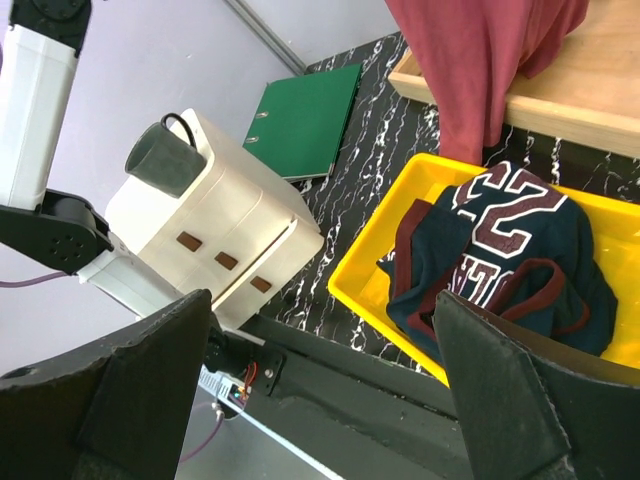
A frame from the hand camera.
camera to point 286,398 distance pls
61.3 centimeters
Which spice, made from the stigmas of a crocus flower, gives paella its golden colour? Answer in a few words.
Saffron
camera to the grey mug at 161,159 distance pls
56.1 centimeters
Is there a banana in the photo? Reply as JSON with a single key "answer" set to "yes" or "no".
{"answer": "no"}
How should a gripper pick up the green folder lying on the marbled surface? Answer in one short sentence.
Pinch it firmly by one edge and keep it level so it doesn't fall open.
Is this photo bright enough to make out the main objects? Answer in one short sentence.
Yes, the scene is evenly lit and the main objects are easy to make out.
